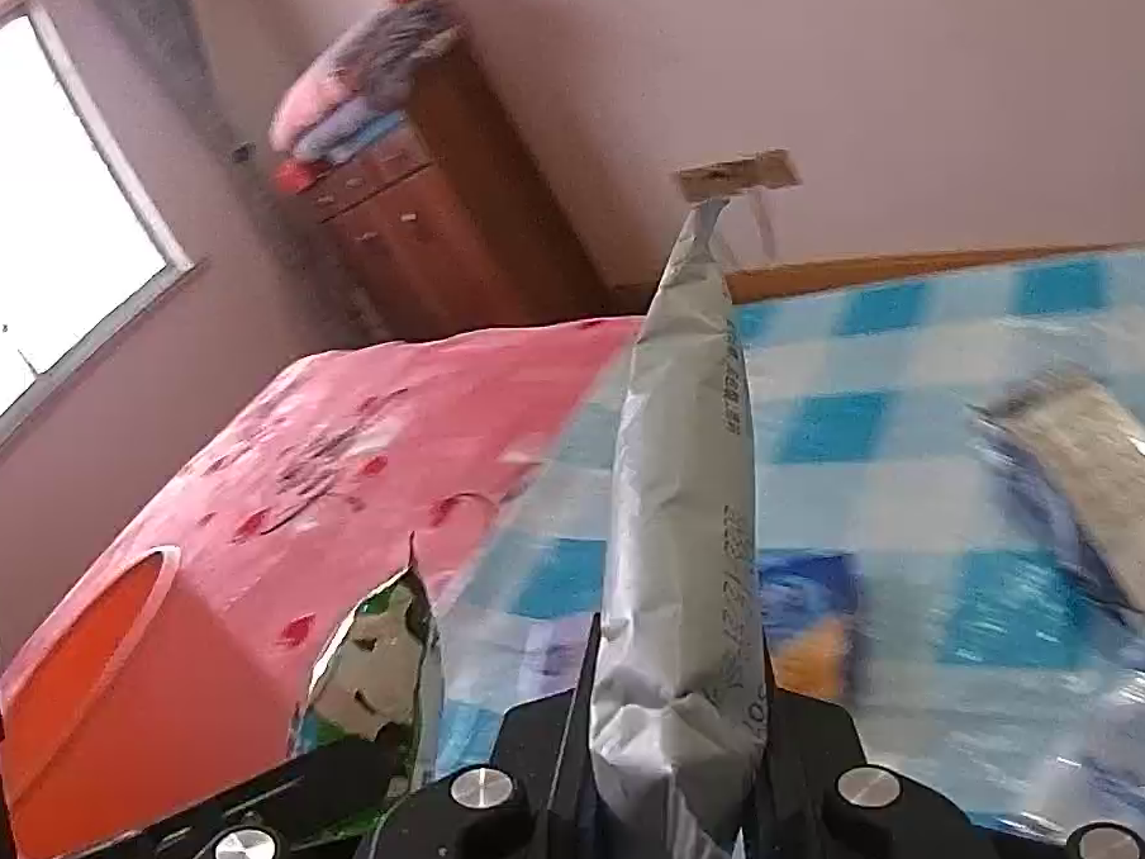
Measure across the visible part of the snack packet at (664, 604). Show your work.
True size ≈ 1.9 cm
Opposite edges: (604, 600), (759, 612)
Apparent size = √((759 - 604)² + (612 - 600)²) = 155 px
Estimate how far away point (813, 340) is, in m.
0.488
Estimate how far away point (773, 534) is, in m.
0.367
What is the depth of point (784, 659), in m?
0.286
